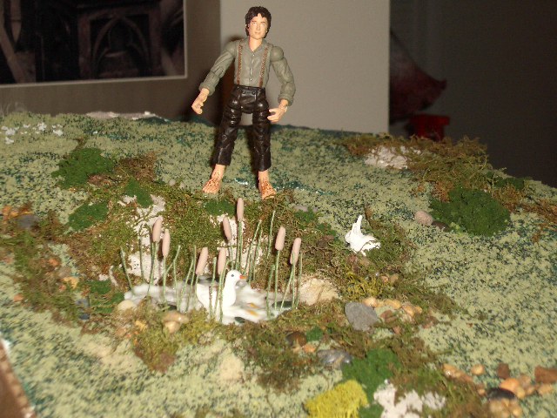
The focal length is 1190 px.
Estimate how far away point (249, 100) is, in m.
0.72
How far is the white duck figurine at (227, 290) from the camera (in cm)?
59.7
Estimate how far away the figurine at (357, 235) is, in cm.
69.5
